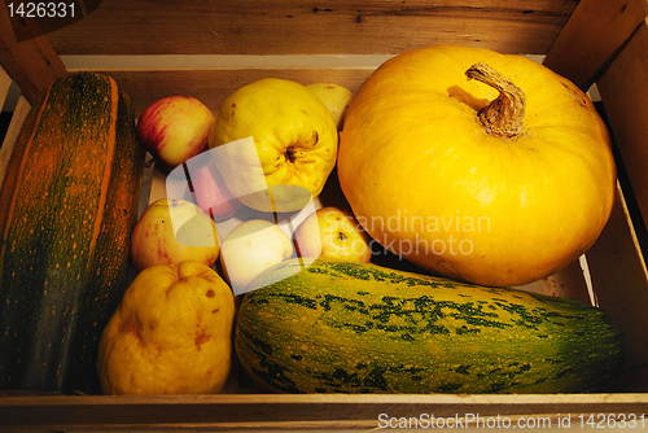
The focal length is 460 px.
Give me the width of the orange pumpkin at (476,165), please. 20.8 cm
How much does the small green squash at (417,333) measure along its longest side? 26.6 cm
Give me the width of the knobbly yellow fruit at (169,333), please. 9.7 cm
